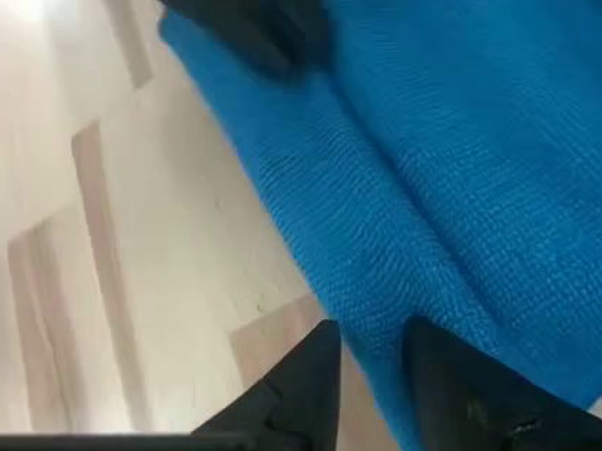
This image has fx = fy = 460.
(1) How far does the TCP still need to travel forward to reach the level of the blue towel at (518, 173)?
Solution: 1.0 cm.
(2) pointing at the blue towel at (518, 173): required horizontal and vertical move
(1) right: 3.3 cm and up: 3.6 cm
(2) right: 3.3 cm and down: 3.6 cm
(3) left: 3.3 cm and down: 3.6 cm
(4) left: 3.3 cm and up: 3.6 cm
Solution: (1) right: 3.3 cm and up: 3.6 cm
